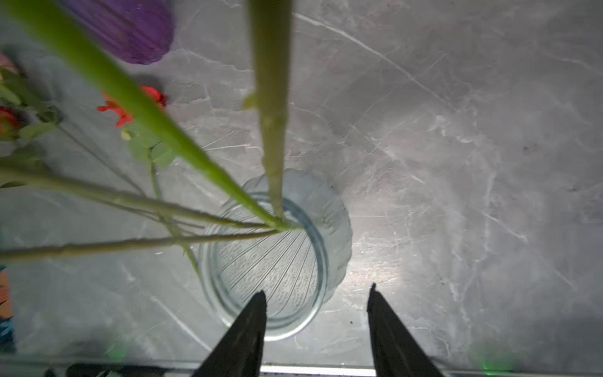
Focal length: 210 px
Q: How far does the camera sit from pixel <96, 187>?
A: 14.7in
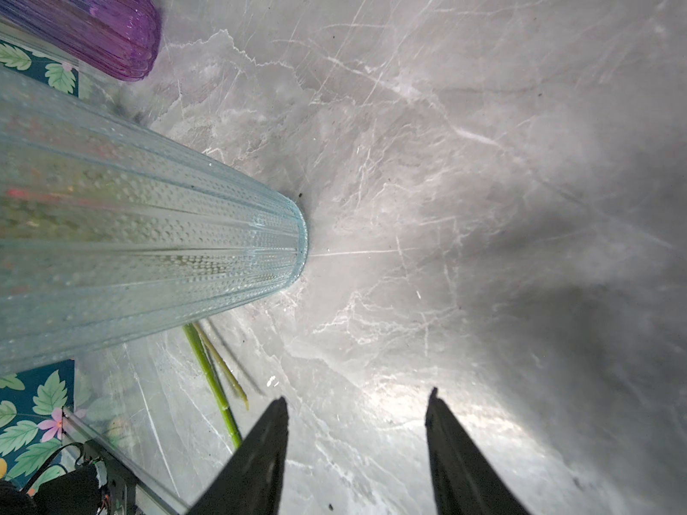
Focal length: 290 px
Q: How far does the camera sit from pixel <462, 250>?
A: 5.3in
